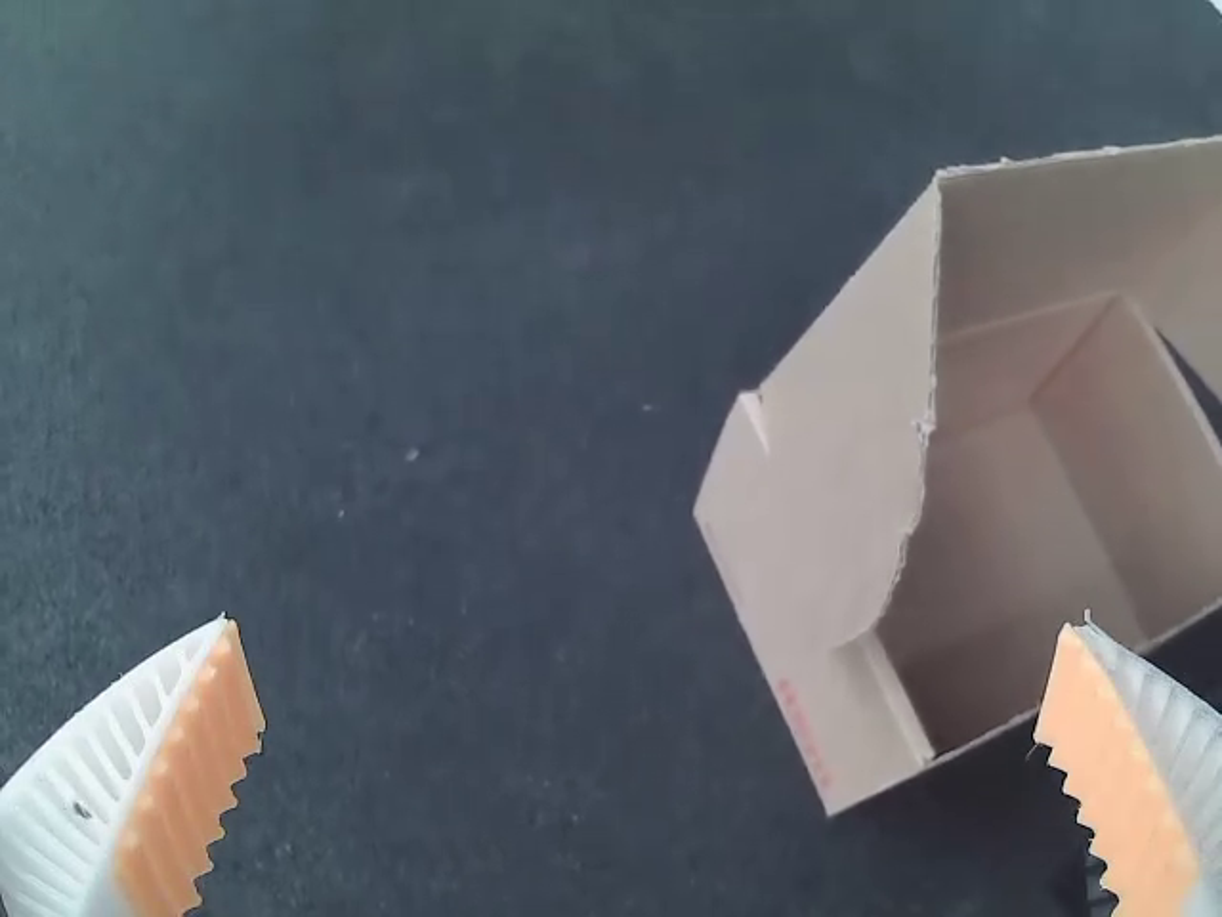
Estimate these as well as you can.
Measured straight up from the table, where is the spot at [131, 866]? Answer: About 26.0cm
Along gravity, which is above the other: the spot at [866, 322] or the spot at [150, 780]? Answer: The spot at [150, 780]
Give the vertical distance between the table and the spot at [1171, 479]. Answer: About 5.9cm
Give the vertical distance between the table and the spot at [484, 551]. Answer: About 0.0cm
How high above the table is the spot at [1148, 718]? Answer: About 27.0cm
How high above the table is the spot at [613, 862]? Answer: About 0.0cm
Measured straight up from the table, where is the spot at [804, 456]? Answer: About 11.1cm
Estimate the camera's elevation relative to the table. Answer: About 36.1cm
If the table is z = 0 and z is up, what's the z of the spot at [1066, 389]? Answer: About 3.2cm
